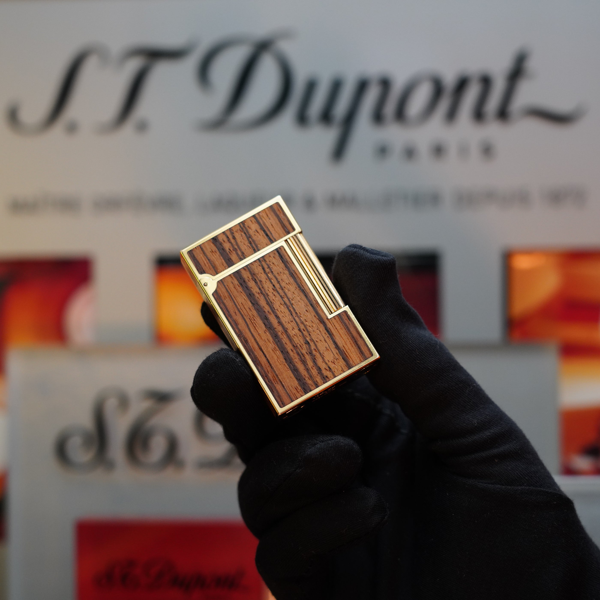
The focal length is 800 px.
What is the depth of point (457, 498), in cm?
27.0
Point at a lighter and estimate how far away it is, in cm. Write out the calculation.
Pixel: (278, 306)
Edge pixels: (226, 225), (332, 387)
Size in pixels = sqrt((332 - 226)**2 + (387 - 225)**2) = 194 px
Real size ~ 6.2 cm
Depth = focal length * real size / size in pixels = 800 * 6.2 / 194 = 25.6 cm
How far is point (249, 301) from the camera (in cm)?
25.6
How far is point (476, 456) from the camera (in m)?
0.266
